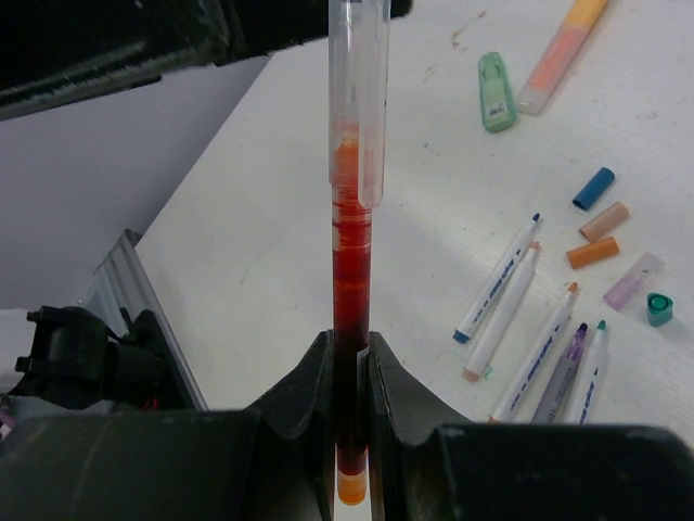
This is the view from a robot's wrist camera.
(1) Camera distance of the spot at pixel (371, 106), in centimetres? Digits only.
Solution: 8.9
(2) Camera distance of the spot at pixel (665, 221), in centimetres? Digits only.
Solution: 27.3
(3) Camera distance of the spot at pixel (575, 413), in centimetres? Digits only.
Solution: 25.7
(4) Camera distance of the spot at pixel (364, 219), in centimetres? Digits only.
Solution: 10.0
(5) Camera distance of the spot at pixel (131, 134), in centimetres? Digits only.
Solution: 61.9
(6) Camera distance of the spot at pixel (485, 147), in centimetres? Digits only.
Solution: 36.9
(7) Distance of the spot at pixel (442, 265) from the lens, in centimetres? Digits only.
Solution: 35.3
